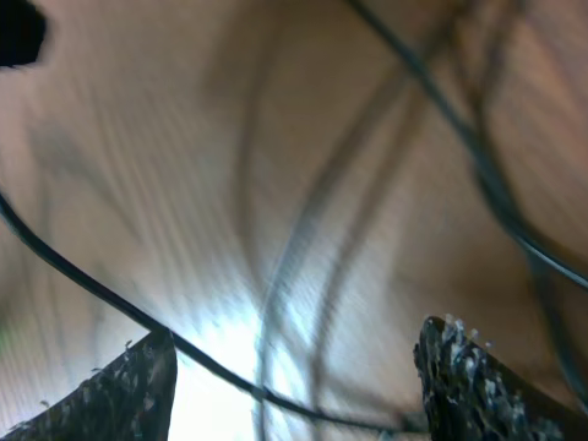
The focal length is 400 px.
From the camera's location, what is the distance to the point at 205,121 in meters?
0.202

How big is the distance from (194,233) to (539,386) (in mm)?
160

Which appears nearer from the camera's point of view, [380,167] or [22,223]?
[380,167]

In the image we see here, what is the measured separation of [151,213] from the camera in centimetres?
20.8

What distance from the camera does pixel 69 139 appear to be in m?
0.230

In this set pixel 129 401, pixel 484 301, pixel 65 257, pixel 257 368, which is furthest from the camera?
pixel 65 257

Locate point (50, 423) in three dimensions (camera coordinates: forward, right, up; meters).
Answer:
(0.060, -0.037, -0.031)

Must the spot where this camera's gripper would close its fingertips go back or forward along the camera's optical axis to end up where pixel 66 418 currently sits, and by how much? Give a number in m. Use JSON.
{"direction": "back", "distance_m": 0.033}

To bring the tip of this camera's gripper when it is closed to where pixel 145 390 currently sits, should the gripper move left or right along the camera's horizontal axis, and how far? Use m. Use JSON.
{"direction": "left", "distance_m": 0.031}

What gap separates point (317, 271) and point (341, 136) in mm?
61

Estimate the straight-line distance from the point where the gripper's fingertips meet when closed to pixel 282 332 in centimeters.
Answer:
8.7

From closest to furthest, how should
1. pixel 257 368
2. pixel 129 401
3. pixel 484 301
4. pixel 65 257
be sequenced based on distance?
pixel 129 401 → pixel 484 301 → pixel 257 368 → pixel 65 257

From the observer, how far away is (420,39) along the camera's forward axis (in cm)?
17.1

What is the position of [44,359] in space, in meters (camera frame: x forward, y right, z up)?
(0.224, -0.143, -0.080)

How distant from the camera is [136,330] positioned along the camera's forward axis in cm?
20.6

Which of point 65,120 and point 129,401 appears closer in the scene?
point 129,401

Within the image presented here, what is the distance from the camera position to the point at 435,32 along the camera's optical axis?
169 mm

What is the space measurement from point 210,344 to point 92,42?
0.187m

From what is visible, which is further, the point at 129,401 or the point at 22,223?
the point at 22,223

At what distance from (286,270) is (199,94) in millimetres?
101

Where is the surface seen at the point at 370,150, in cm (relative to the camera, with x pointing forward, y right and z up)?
(17.4, 3.3, 3.1)

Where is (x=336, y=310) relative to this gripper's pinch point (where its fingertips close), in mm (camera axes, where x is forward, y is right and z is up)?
(79, 20, -5)

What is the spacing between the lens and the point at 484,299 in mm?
156

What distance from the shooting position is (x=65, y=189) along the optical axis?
229mm

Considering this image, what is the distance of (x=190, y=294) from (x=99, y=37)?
160 mm

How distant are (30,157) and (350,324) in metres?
0.216

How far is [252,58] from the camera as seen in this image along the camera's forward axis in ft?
0.641
